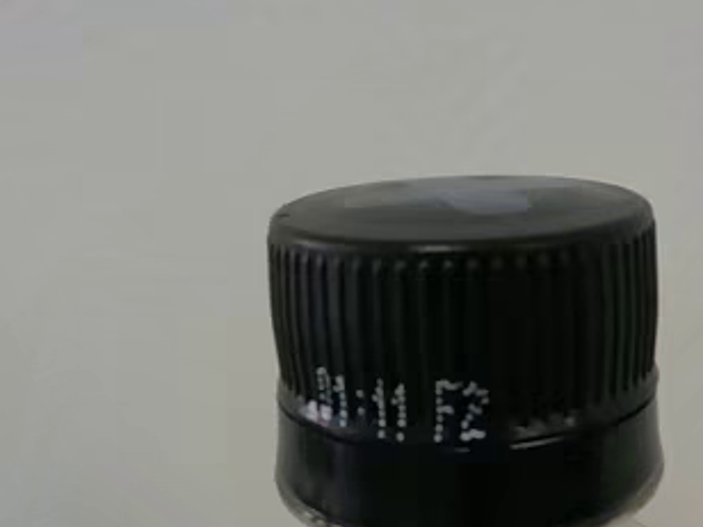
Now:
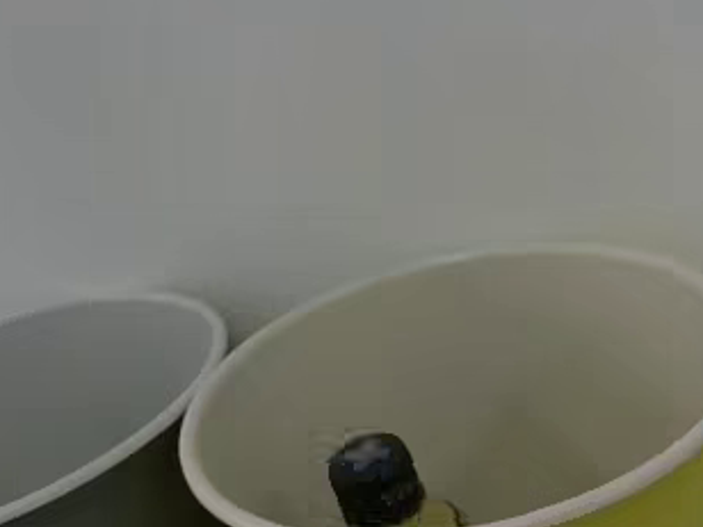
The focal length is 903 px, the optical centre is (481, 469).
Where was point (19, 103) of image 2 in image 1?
out of view
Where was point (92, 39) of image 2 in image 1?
out of view
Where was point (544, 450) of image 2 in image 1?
out of view
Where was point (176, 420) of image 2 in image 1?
out of view
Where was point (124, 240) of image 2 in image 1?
out of view
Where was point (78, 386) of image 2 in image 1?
out of view
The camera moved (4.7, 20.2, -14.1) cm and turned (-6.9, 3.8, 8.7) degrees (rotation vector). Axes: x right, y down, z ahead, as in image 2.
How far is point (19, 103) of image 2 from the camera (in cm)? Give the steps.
In image 1: out of view, so can't triangulate
Estimated depth ≈ 40.8 cm
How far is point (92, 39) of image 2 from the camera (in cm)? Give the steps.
In image 1: out of view, so can't triangulate
Estimated depth ≈ 39.0 cm
